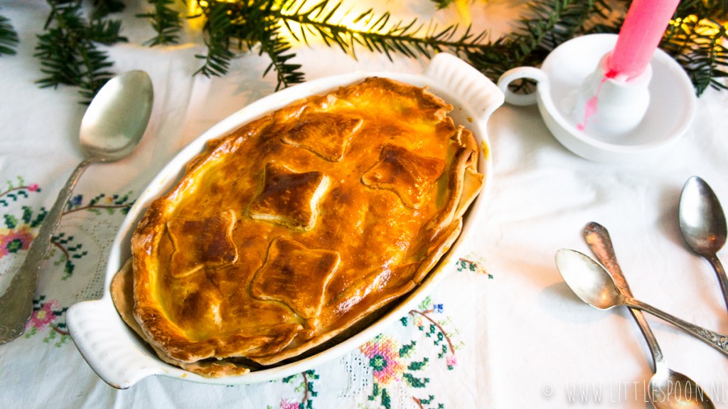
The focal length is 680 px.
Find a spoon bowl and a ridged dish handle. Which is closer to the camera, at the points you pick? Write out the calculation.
Spoon bowl: at (117, 117), depth: about 50.4 cm
Ridged dish handle: at (108, 344), depth: about 36.4 cm
Compare the depths: 36.4 < 50.4
Closer to the camera: ridged dish handle
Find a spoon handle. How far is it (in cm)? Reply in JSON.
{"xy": [614, 269], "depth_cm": 44.8}
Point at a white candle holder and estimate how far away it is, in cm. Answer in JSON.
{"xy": [607, 101], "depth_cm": 47.3}
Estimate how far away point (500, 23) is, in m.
0.576
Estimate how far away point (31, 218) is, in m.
0.473
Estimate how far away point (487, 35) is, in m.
0.568
